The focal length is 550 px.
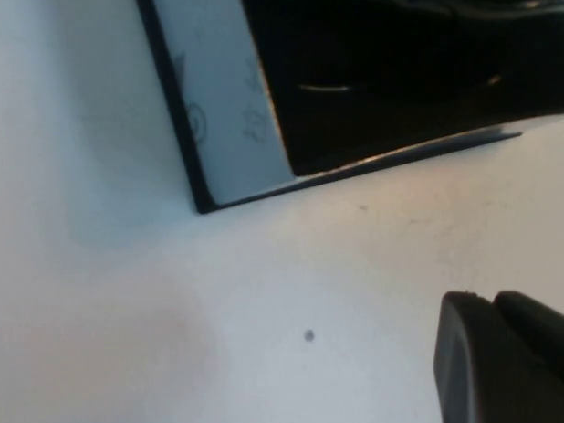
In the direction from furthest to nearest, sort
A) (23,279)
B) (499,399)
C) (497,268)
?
(497,268)
(23,279)
(499,399)

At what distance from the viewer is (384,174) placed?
0.160 metres

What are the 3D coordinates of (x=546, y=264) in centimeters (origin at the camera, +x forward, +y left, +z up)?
(19.8, -9.4, -1.9)

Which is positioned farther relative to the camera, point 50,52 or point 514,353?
point 50,52

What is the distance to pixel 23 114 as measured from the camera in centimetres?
11.4

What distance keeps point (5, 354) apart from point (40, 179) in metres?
0.035

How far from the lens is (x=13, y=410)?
0.099m

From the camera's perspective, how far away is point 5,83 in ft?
0.372

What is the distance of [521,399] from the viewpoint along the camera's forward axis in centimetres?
7.3

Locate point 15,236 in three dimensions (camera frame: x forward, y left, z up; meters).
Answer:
(0.108, 0.052, -0.005)

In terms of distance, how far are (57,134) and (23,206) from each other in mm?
17

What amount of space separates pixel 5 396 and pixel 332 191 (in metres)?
0.089

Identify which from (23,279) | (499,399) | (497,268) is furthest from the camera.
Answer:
(497,268)

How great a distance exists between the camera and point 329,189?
148 millimetres

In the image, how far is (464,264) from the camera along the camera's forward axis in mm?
173

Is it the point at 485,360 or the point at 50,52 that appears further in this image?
the point at 50,52

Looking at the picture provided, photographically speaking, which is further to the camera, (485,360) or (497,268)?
(497,268)

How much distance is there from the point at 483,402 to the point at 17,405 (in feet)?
0.260

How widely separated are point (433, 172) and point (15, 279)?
0.122 meters

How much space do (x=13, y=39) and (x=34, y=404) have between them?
7.4cm

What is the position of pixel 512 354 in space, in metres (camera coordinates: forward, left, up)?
(0.086, -0.036, -0.022)

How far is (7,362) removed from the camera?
3.90 inches

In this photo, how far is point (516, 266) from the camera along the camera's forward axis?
0.188m
